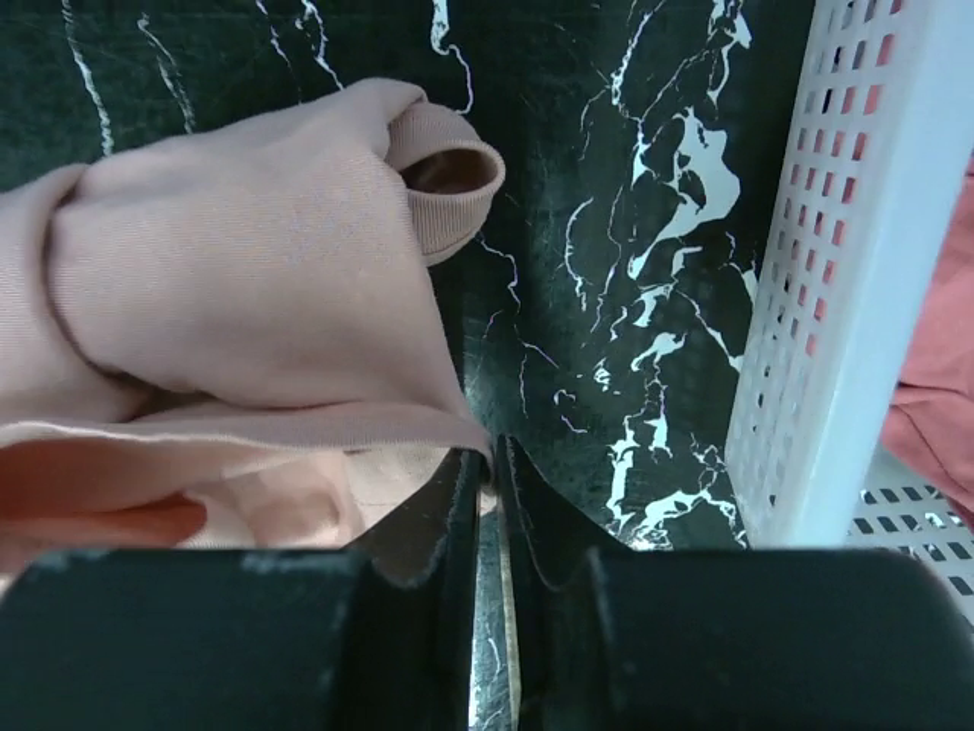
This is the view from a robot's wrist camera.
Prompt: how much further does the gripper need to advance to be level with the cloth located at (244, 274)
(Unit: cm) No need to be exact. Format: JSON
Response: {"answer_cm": 3}

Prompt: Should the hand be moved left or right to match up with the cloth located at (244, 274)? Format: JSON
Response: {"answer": "left"}

